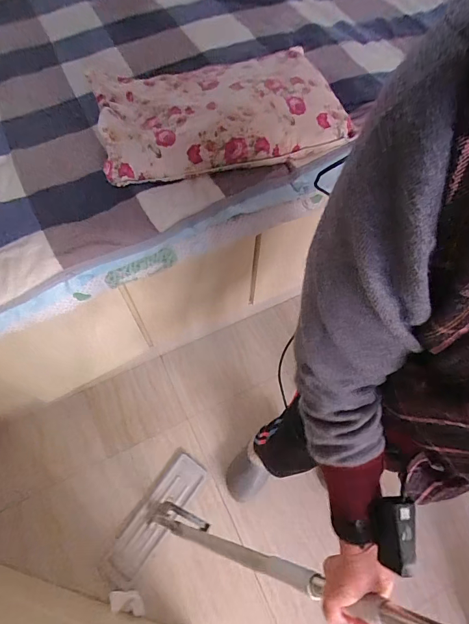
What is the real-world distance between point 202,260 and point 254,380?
638 millimetres

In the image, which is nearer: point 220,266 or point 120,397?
point 220,266

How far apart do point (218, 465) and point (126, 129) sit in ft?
3.467

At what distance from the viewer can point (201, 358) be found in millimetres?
1449

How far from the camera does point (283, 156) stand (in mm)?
845

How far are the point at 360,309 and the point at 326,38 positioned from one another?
44.43 inches

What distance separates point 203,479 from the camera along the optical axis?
1233mm

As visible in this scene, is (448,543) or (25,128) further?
(448,543)

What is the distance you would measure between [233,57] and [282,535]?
1472mm

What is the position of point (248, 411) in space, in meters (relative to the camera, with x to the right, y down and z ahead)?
(0.052, 0.369, 1.346)

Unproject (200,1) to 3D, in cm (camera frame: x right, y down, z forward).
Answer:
(-11.0, -100.0, 117.0)

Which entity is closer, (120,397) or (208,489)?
(208,489)

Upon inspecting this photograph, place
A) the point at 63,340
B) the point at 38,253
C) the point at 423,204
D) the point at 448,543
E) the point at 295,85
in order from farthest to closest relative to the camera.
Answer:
the point at 448,543, the point at 63,340, the point at 295,85, the point at 38,253, the point at 423,204

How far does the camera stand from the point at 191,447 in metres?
1.281

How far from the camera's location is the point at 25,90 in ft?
3.442

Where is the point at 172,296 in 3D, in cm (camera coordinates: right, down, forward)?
(-18.0, -4.4, 105.7)

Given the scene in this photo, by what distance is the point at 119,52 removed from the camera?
1107mm

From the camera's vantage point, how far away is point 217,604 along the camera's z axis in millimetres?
1109

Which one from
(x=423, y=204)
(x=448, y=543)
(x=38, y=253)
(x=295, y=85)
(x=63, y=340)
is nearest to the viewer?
(x=423, y=204)

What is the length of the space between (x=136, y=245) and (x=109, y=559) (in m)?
0.978

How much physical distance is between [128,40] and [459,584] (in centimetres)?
193.9

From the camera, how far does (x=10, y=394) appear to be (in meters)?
1.119

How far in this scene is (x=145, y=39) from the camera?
109.9 centimetres
